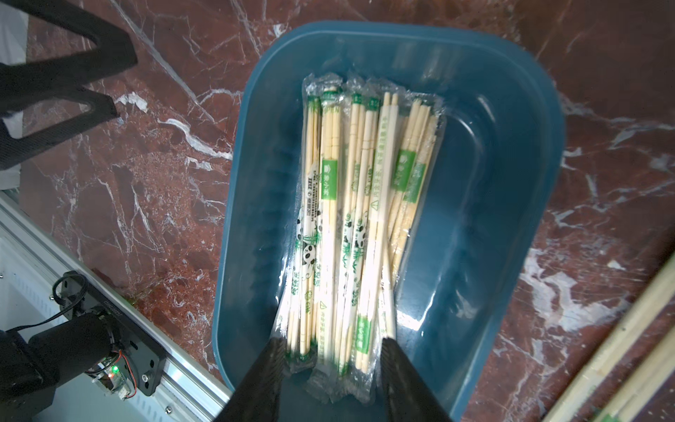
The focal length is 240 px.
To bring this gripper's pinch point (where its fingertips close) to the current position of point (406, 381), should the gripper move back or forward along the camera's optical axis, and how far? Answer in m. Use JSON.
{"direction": "back", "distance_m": 0.025}

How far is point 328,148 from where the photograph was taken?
0.169 m

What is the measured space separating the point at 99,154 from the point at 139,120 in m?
0.084

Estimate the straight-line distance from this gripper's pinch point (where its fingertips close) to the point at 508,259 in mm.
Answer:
90

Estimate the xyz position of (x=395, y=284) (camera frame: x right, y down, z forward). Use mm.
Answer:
(51, 53, 185)

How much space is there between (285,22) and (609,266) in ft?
0.923

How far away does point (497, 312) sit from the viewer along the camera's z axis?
113 millimetres

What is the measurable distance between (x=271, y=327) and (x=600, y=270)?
246mm

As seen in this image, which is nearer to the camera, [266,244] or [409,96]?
[409,96]

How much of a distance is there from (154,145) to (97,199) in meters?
0.128

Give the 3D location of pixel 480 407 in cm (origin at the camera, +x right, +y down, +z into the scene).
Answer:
(11.7, 14.2, 18.4)

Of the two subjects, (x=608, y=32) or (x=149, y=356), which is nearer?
(x=608, y=32)

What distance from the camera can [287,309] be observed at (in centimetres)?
20.7

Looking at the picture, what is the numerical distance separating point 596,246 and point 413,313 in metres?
0.122

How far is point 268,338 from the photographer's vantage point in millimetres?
215

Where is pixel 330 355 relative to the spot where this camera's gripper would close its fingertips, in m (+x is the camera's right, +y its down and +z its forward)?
(-0.001, 0.061, 0.103)

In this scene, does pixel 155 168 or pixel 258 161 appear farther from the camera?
pixel 155 168

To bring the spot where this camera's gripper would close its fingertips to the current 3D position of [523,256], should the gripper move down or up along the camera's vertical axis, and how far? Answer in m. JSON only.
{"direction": "up", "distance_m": 0.032}

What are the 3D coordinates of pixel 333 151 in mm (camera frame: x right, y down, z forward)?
(2, -40, 168)

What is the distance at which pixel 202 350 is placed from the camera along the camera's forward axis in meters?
0.277

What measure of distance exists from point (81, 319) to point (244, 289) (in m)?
0.274

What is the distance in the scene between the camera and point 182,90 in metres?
0.240

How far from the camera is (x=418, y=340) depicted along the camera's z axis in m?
0.187

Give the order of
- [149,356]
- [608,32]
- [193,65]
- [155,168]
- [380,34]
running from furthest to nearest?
[149,356] > [155,168] > [193,65] > [608,32] > [380,34]

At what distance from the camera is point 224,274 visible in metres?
0.166

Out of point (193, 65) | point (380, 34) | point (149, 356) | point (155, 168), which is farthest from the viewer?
point (149, 356)

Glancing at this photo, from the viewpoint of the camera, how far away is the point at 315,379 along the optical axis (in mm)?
198
